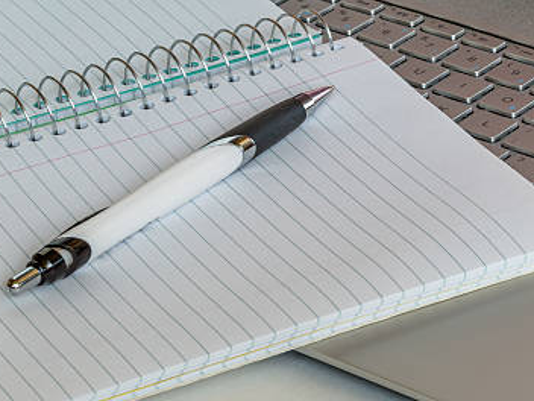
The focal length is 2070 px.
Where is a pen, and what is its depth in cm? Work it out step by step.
Pixel: (164, 190)
Opposite edges: (9, 290), (331, 87)
Span in pixels = sqrt((331 - 9)**2 + (290 - 87)**2) = 381 px
Actual span ~ 12.9 cm
Distance = focal length * actual span / span in pixels = 2070 * 12.9 / 381 = 70.1 cm
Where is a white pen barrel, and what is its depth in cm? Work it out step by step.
Pixel: (158, 196)
Opposite edges: (61, 236), (240, 148)
Span in pixels = sqrt((240 - 61)**2 + (236 - 148)**2) = 199 px
Actual span ~ 6.7 cm
Distance = focal length * actual span / span in pixels = 2070 * 6.7 / 199 = 69.7 cm
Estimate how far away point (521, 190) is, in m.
0.71
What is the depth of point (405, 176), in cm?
72.1
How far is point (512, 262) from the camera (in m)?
0.68
